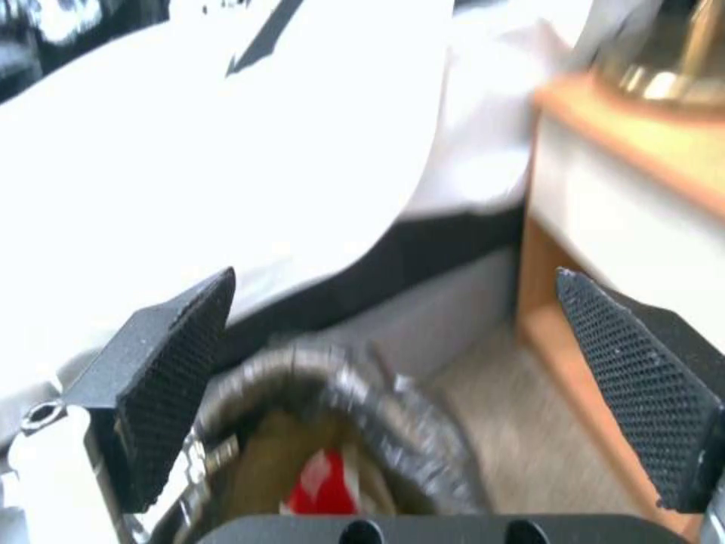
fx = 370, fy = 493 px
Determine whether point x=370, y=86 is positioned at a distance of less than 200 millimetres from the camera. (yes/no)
no
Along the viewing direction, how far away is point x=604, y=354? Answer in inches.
roughly 3.9 inches
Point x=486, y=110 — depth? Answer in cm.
roughly 54.5 centimetres
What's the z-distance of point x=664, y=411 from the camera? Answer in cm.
roughly 7.9 centimetres
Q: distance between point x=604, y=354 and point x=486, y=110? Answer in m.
roughly 0.502 metres
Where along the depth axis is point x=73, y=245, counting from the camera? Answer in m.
roughly 0.476 metres
